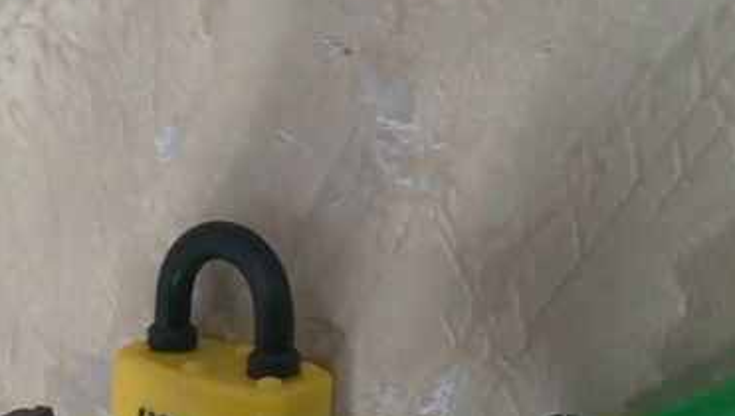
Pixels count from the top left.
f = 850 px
[INFO] lens-to-point at column 492, row 240 distance: 16cm
[INFO] the point at column 708, row 6 depth value: 14cm
[INFO] direct distance the point at column 708, row 6–the point at column 492, row 240: 5cm
[INFO] depth of the point at column 430, row 383: 17cm
